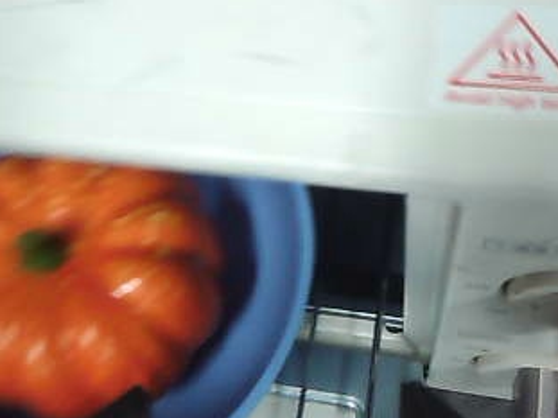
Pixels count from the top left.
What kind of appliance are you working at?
A white one resembling a toaster oven
does the camera sit more than 40 cm from the pumpkin at x=72, y=282
No.
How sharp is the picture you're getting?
Rather blurry and soft
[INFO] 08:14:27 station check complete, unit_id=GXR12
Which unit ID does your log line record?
The log line records the unit ID GXR12.
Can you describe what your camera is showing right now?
I'm looking down over the top of a white appliance that looks like a toaster oven, with a red triangular warning label and a control knob on the right. On the left is a blue bowl holding a shiny, ribbed orange object with a green center, like a pumpkin. A wire rack shows below the appliance's edge.
